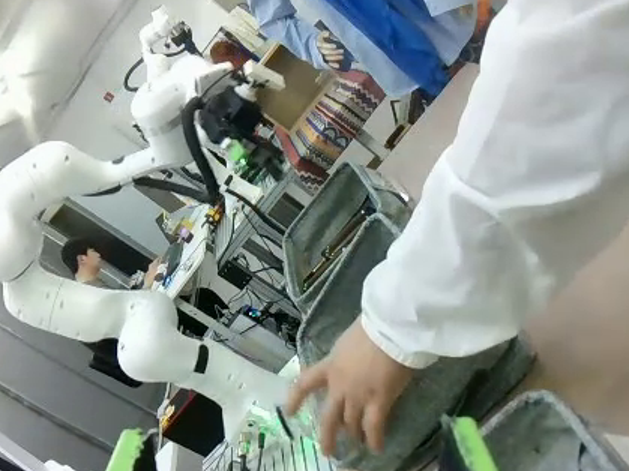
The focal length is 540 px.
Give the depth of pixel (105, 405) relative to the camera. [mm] 4257 mm
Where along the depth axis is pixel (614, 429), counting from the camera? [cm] 37.8 cm
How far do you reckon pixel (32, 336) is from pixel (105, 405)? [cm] 86.8 cm
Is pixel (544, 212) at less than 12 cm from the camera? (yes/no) no
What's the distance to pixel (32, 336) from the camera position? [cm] 406.2 cm
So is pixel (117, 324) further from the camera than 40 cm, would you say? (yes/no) yes
